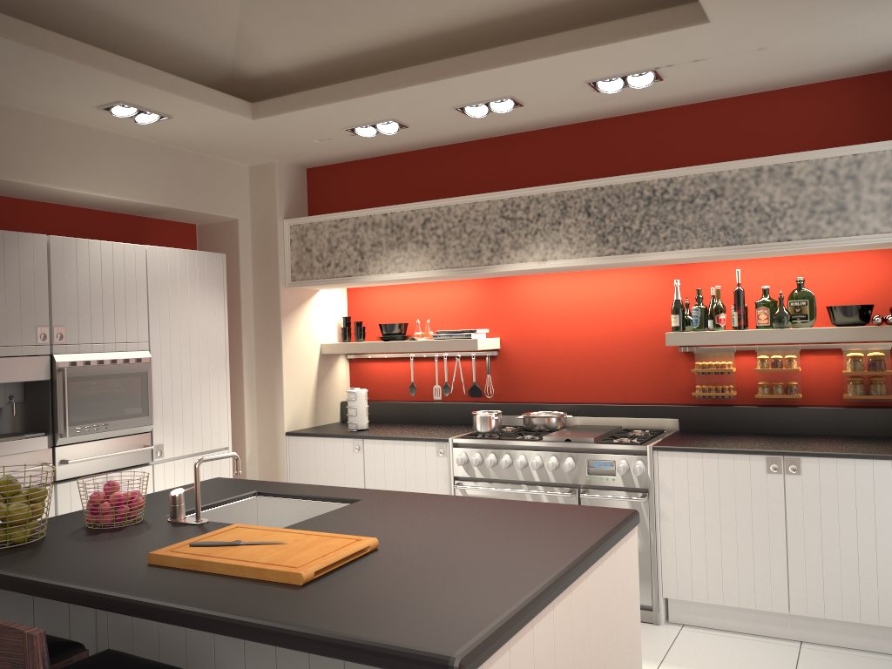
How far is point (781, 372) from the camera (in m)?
4.67
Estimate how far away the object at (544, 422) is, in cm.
522.2
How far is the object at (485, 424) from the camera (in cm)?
506.8
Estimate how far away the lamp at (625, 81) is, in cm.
410.9
